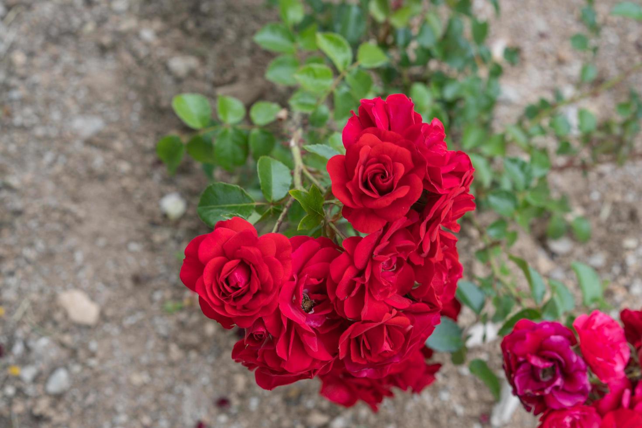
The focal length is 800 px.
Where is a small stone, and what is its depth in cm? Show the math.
Location: (79, 307)
Opposite edges: (60, 292), (98, 321)
Size in pixels = sqrt((98 - 60)^2 + (321 - 292)^2) = 48 px
Actual size ≈ 3.7 cm
Depth = focal length * actual size / size in pixels = 800 * 3.7 / 48 = 61.7 cm
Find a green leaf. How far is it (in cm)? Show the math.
Location: (224, 203)
Opposite edges: (196, 208), (253, 199)
Size in pixels = sqrt((253 - 196)^2 + (208 - 199)^2) = 58 px
Actual size ≈ 3.0 cm
Depth = focal length * actual size / size in pixels = 800 * 3.0 / 58 = 41.4 cm
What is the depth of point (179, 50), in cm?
74.3
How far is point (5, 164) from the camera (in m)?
0.68
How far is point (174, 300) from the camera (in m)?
0.66
